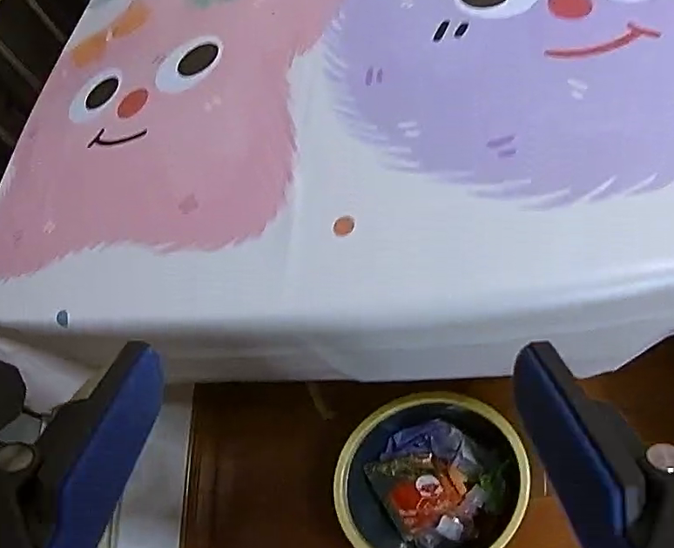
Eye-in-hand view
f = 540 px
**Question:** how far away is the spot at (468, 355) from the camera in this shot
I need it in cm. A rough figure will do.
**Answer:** 32 centimeters.

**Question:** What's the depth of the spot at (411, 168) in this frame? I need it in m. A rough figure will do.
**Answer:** 0.30 meters.

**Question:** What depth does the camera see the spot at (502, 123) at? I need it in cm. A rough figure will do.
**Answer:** 29 centimeters.

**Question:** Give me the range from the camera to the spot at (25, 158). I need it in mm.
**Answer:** 455 millimeters.

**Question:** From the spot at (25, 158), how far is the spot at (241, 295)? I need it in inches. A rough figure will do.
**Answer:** 12 inches.

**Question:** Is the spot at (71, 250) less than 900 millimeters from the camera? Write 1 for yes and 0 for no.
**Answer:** 1

